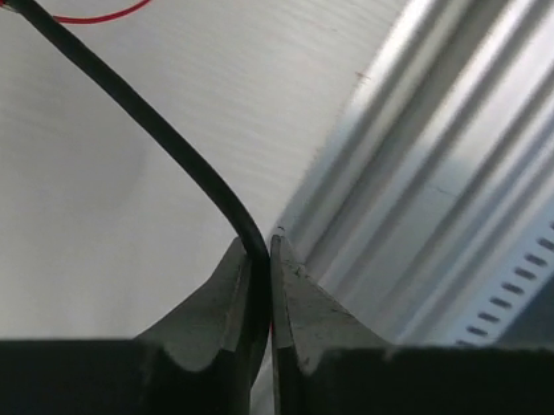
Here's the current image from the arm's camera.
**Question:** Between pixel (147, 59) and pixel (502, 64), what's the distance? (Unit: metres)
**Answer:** 0.16 metres.

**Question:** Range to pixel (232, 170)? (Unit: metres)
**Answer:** 0.23 metres.

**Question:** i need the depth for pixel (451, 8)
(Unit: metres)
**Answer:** 0.22 metres.

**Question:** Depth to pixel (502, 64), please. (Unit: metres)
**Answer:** 0.23 metres.

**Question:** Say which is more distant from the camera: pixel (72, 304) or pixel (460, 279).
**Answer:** Pixel (460, 279).

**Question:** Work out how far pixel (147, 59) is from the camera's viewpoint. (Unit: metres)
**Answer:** 0.20 metres.

